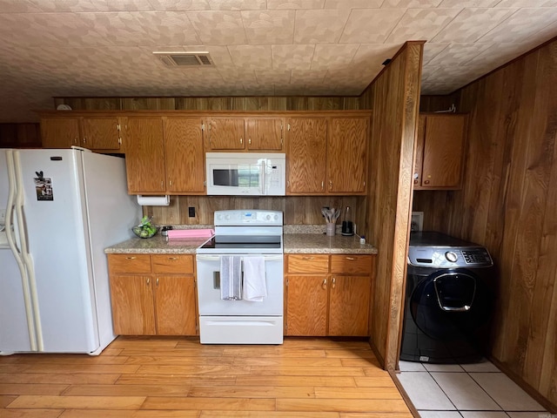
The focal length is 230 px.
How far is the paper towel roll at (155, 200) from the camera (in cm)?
258.6
